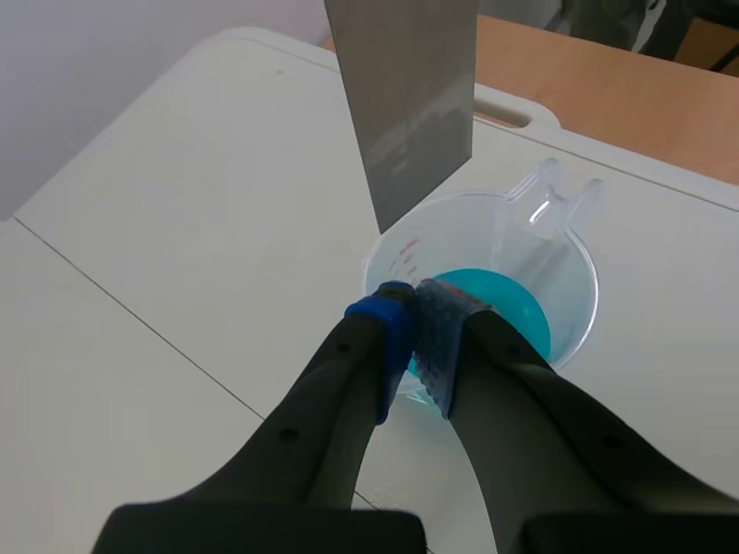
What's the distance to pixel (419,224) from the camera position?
217 millimeters.
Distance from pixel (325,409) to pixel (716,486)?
227 millimeters.
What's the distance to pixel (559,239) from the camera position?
213 millimeters.
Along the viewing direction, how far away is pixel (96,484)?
262 millimeters.
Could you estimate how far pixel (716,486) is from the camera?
206 millimeters.
